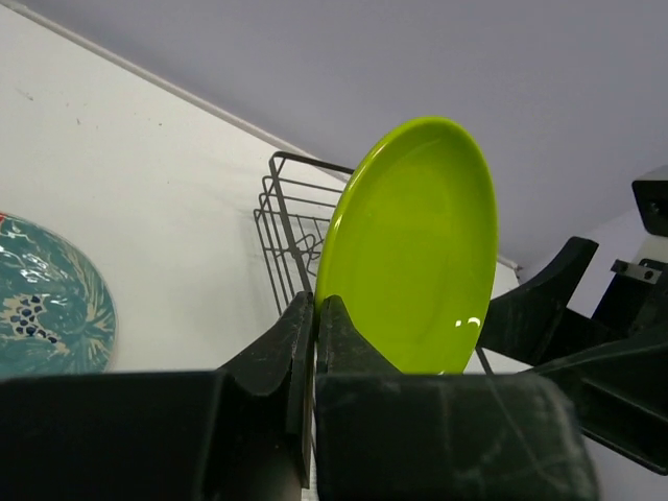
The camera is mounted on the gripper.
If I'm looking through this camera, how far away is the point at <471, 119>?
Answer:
Around 27 inches
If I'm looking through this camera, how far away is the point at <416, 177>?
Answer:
Around 8 inches
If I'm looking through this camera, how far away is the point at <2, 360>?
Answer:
Around 12 inches
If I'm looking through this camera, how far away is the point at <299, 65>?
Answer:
Around 24 inches
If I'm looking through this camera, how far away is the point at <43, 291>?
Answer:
Around 14 inches
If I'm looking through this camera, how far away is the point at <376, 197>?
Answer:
Around 7 inches
